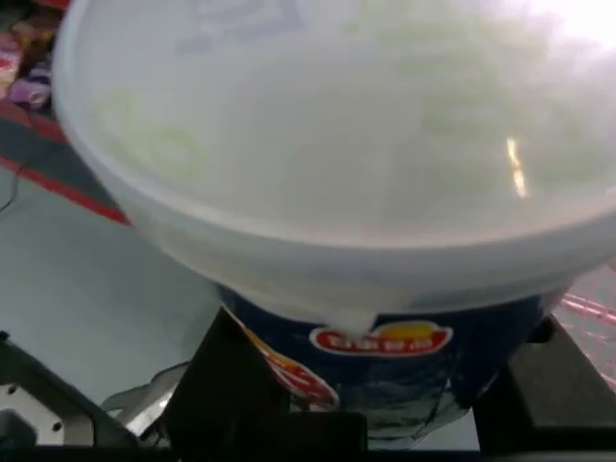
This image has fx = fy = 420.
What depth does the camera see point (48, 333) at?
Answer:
I'd say 128.3 cm.
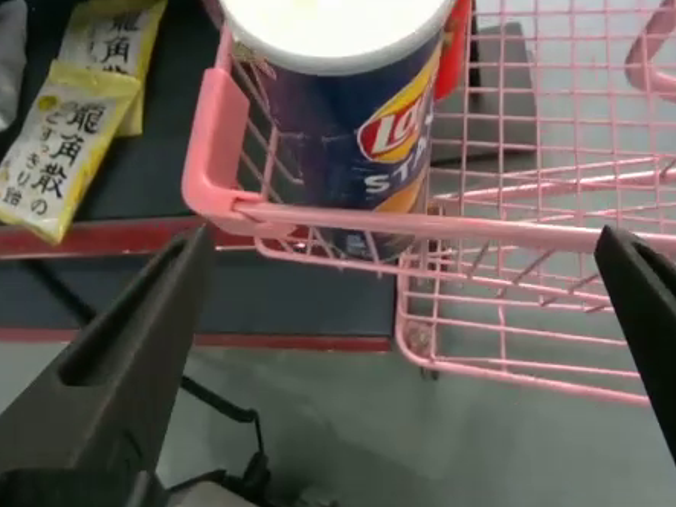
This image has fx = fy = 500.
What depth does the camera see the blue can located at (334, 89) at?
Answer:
I'd say 14.1 cm.
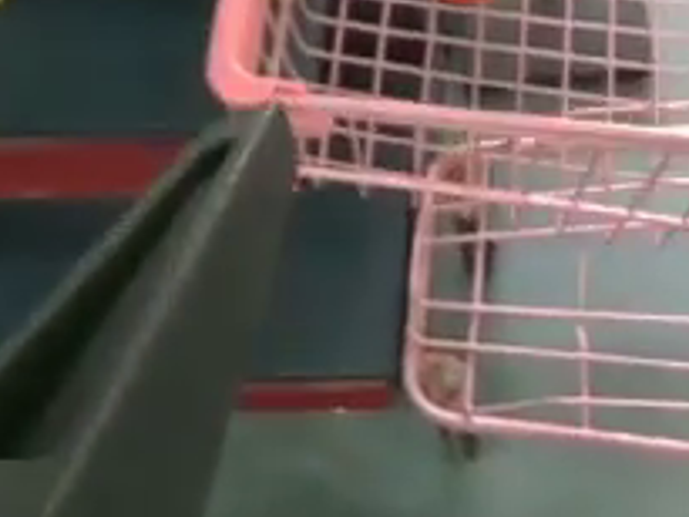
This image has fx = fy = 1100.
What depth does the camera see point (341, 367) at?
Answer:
I'd say 105.0 cm.
